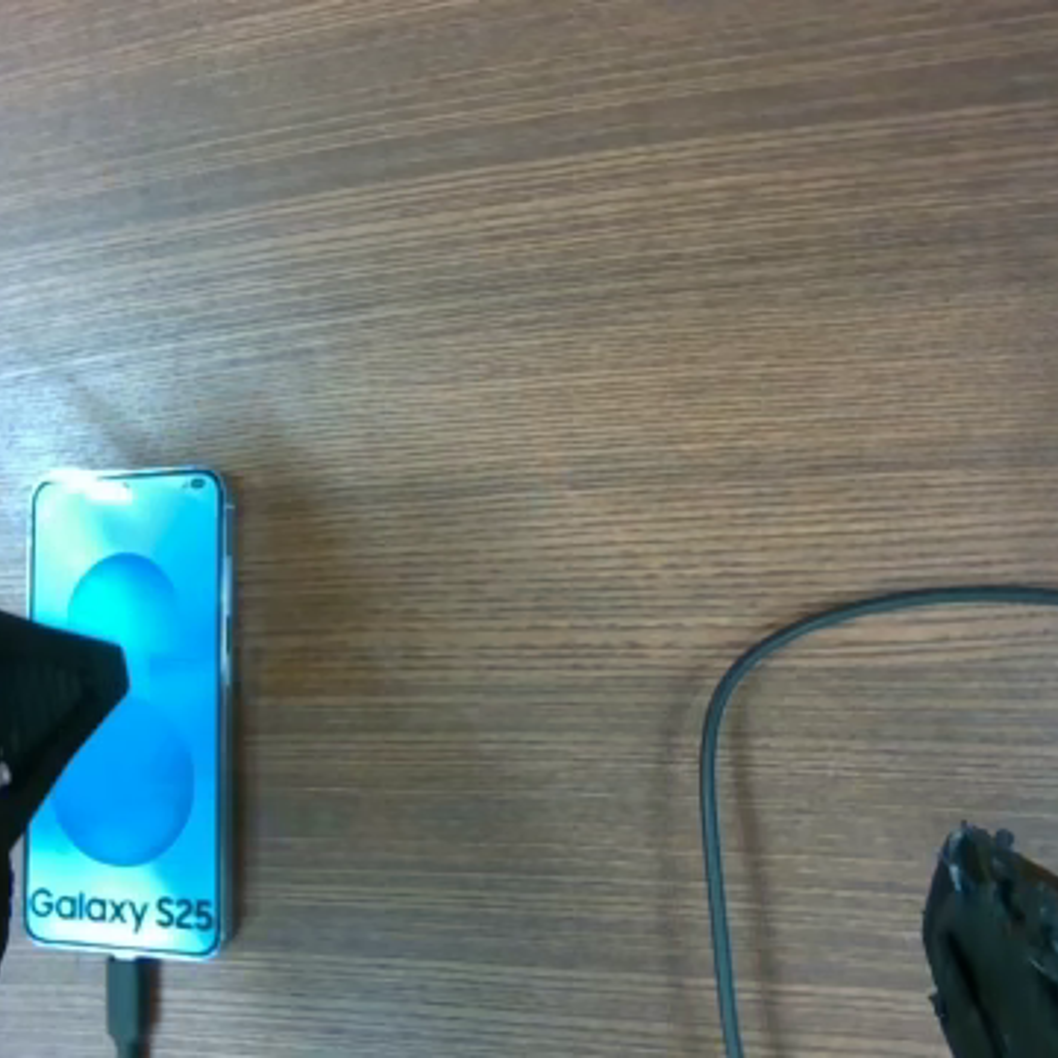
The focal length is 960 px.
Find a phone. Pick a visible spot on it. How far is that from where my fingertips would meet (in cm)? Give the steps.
Where the fingertips would meet: at (467, 876), depth ≈ 9.5 cm
Phone: at (130, 530), depth ≈ 29.6 cm
Ahead = object depth - fingertip depth = 29.6 - 9.5 = 20.1 cm
Right of the fingertips ≈ -10.5 cm
Down from the fingertips ≈ -3.3 cm
Straight-line distance = √(ahead² + right² + down²) = √(20.1² + (-10.5)² + (-3.3)²) = 22.9 cm
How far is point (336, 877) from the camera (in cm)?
27.7
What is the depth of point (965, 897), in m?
0.089
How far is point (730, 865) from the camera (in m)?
0.255
